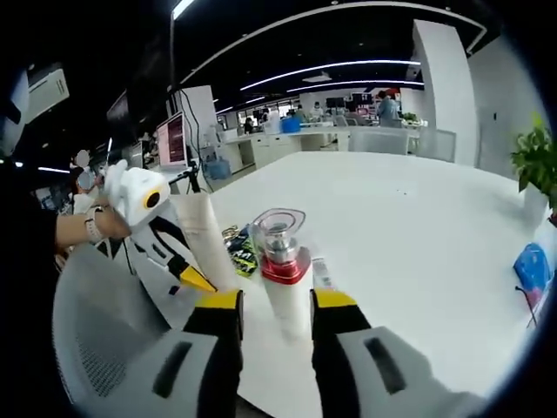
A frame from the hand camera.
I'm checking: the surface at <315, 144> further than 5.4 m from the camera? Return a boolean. False
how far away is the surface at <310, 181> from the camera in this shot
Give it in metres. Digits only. 0.668
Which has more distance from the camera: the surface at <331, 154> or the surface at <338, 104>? surface at <338, 104>
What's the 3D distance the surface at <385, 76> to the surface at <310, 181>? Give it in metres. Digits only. 6.089
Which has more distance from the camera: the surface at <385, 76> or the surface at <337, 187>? surface at <385, 76>
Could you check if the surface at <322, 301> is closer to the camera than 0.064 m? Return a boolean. False
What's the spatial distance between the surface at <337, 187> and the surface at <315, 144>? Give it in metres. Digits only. 3.170
